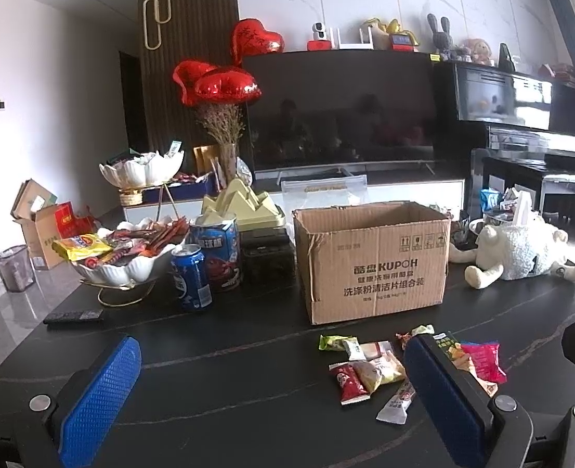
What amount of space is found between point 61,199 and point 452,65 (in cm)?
318.2

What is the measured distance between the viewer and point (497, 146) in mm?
1459

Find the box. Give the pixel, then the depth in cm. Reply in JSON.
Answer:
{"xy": [373, 261], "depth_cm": 44.9}

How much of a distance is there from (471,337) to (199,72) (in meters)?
1.781

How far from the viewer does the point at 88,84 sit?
8.659 ft

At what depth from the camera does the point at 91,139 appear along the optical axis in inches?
109.30

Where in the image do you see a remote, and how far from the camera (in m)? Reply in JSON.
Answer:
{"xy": [74, 316], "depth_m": 0.512}

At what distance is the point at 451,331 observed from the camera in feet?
1.411

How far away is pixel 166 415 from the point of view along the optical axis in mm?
323

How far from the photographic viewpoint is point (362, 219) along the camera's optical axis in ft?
1.903

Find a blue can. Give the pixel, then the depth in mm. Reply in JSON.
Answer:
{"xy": [191, 279], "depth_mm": 526}

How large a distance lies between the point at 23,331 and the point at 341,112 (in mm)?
2112

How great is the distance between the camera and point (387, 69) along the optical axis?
1.674 meters

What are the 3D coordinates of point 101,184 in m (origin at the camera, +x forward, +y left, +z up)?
(2.986, 1.985, 0.547)

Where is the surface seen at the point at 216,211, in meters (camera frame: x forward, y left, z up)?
(0.708, 0.160, 0.051)

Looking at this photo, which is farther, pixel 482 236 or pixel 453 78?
pixel 453 78

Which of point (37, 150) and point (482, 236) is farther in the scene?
point (37, 150)

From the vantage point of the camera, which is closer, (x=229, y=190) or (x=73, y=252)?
(x=73, y=252)

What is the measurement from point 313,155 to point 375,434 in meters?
1.724

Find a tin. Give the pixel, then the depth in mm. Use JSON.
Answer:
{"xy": [219, 250], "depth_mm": 590}

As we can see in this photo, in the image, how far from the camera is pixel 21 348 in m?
0.427
